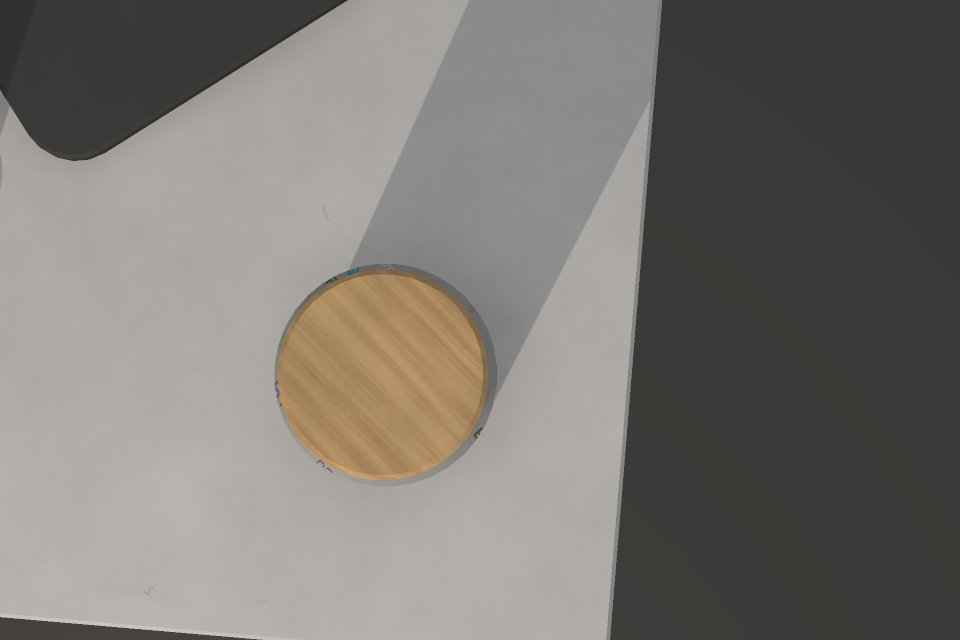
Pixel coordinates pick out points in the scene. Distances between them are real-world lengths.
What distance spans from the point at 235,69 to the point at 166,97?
0.035 metres

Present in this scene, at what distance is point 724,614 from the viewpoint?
148.5cm

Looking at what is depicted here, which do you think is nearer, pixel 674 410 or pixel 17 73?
pixel 17 73

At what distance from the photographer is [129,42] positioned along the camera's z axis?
0.789m

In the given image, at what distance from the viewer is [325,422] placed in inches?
25.16

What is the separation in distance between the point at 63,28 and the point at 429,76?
17.5 centimetres

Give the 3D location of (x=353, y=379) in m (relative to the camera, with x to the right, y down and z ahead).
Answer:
(-0.049, 0.023, 0.640)

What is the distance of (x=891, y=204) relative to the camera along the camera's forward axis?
1.500 metres

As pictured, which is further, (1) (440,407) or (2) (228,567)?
(2) (228,567)

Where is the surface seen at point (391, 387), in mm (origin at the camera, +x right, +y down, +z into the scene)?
(-34, 26, 640)

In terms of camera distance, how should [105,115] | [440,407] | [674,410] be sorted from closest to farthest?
1. [440,407]
2. [105,115]
3. [674,410]

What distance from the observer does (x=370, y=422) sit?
639 mm

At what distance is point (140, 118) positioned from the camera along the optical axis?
2.585 ft

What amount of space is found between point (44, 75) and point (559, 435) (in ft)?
0.979

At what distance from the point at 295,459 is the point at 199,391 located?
5.6cm

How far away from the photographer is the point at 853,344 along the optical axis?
4.905 feet

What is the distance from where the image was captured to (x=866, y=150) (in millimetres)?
1502

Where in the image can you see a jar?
(385,375)
